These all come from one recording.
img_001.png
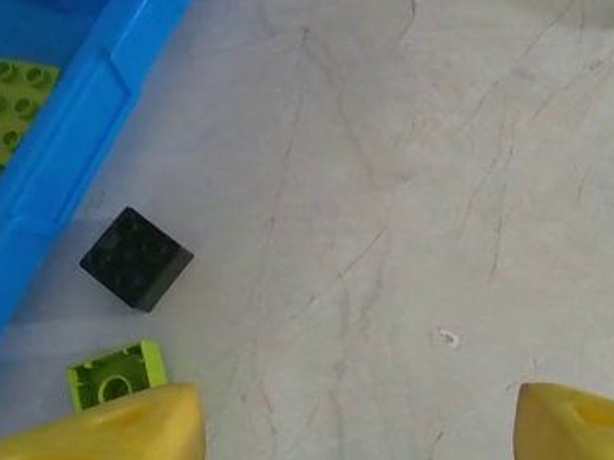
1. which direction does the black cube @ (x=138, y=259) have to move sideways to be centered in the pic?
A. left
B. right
B. right
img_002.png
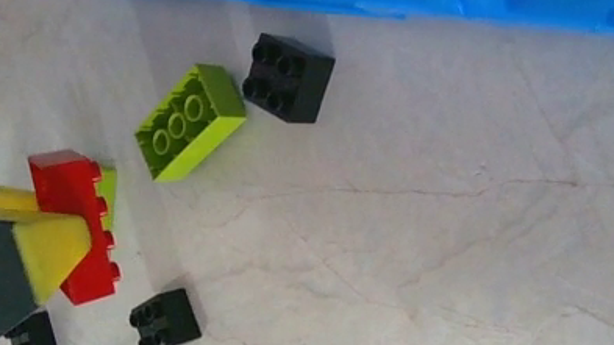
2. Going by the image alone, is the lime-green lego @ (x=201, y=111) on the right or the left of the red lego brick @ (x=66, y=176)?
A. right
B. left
A. right
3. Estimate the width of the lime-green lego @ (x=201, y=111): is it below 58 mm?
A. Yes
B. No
A. Yes
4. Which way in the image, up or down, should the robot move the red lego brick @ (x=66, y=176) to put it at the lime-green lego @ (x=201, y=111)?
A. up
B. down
A. up
